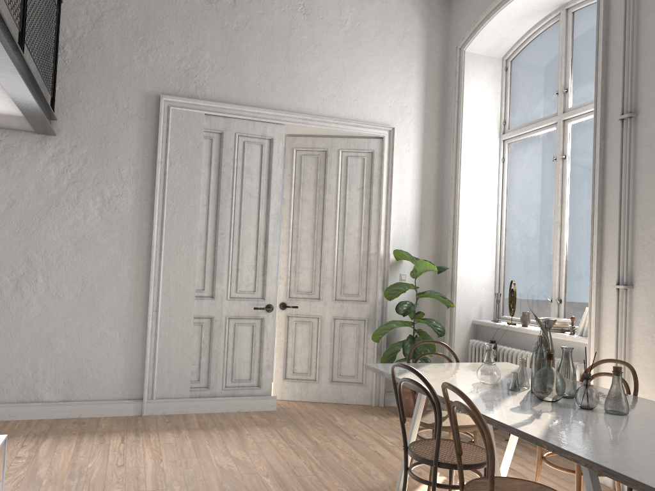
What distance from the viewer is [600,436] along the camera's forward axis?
2.18 m

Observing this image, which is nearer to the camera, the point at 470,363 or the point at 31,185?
the point at 470,363

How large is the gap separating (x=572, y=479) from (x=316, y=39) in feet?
14.9

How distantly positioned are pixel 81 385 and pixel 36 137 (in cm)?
219

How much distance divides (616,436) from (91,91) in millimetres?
4815

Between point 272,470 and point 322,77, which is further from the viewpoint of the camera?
point 322,77

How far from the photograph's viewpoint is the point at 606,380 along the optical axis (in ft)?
12.9

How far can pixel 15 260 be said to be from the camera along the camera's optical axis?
15.9 feet

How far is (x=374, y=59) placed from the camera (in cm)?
597

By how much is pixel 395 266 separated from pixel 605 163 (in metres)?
2.45

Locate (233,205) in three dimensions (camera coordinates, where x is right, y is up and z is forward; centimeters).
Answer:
(-91, 43, 547)

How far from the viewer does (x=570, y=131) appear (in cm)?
510

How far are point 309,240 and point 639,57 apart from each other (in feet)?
11.1

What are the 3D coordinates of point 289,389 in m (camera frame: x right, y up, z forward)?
(-0.40, -1.46, 5.96)

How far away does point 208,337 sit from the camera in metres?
5.39

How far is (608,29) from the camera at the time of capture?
409 centimetres

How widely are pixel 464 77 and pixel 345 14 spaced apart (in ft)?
4.60

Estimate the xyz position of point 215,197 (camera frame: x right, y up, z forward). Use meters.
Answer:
(-1.08, 0.50, 5.43)

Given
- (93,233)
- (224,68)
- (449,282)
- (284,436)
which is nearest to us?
(284,436)

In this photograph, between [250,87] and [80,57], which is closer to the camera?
[80,57]

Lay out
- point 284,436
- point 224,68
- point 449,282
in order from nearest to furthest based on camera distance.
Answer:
point 284,436 < point 224,68 < point 449,282

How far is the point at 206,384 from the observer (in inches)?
211

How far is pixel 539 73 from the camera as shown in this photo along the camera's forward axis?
18.2 ft
